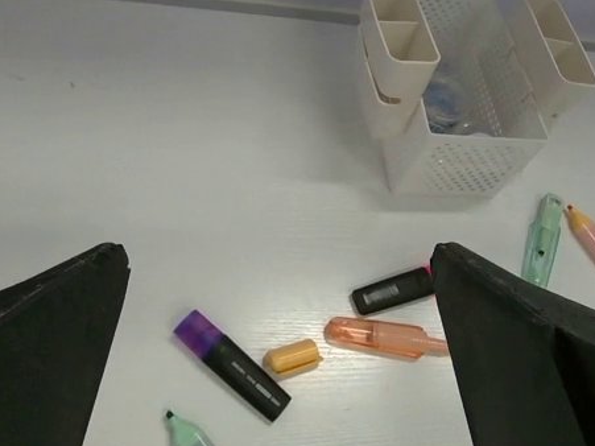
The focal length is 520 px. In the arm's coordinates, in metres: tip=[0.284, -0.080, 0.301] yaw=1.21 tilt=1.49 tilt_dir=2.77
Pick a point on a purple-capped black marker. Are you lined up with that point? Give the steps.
Purple-capped black marker: at (198, 334)
Where the gripper would land, going straight down: (220, 433)
Error right in the picture ≈ -0.024 m
Error up in the picture ≈ 0.068 m
Picture right, in the arm's axes = (cos(yaw), sin(yaw)) = (cos(1.21), sin(1.21)) = (0.353, 0.936)
Picture up, in the arm's axes = (-sin(yaw), cos(yaw)) = (-0.936, 0.353)
Move = error right × picture right + error up × picture up = -0.024 × (0.353, 0.936) + 0.068 × (-0.936, 0.353) = (-0.072, 0.002) m
New position = tip + move = (0.284, -0.080) + (-0.072, 0.002) = (0.212, -0.078) m
Length of the move = √((-0.072)² + 0.002²) = 0.072 m
Lined up (within 0.02 m)? 0.072 ≥ 0.02, so no
